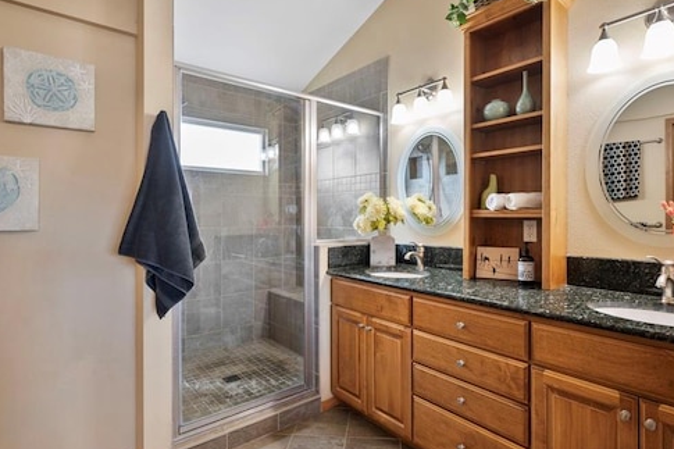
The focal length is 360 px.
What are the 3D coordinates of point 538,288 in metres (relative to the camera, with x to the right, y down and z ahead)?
(1.03, 0.32, 1.79)

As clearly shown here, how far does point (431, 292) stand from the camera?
176cm

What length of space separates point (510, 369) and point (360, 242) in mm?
1383

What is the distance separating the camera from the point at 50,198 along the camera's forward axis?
1736 millimetres

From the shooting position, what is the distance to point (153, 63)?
1.83 meters

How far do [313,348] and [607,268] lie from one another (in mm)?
1765

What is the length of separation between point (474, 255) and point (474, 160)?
0.56 m

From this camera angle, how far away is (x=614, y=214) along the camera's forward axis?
5.48 feet

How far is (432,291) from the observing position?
5.79ft

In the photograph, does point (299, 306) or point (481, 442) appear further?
point (299, 306)

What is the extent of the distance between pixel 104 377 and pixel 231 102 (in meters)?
1.73

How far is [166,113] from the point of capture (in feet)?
6.01

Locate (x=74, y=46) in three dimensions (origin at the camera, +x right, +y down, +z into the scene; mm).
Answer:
(-1250, -855, 1757)

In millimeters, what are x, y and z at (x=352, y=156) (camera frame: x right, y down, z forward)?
(134, -562, 2923)

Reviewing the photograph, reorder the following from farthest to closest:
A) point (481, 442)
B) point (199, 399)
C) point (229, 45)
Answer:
point (229, 45) > point (199, 399) > point (481, 442)

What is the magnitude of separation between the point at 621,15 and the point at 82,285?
9.55ft

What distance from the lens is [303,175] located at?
2.51 meters

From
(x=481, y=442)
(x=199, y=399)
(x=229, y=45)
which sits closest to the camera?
(x=481, y=442)

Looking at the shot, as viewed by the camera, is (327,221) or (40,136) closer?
(40,136)

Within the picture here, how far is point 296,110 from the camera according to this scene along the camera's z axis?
2506 millimetres

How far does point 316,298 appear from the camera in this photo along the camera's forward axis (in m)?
2.46

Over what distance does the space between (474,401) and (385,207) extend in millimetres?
1264

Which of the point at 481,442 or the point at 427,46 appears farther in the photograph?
the point at 427,46
